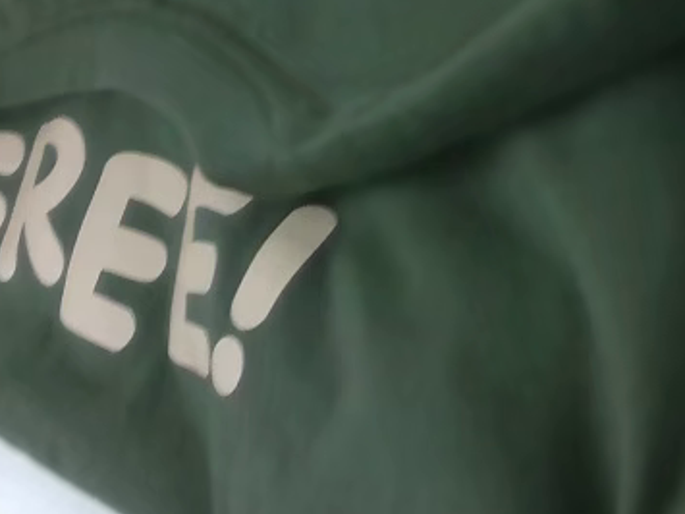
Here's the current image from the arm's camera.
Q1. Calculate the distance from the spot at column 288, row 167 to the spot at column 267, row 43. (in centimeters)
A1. About 4.2 cm.

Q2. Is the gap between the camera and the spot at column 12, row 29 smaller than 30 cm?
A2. no

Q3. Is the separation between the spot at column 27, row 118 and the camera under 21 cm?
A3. no

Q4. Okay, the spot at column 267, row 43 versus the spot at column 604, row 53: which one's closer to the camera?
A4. The spot at column 604, row 53 is nearer the lens.

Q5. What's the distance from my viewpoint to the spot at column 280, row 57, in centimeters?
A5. Looks like 30.8 cm.

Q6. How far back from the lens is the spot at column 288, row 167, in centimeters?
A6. The depth is 29.0 cm.

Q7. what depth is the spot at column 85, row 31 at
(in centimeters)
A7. Roughly 35.9 cm.

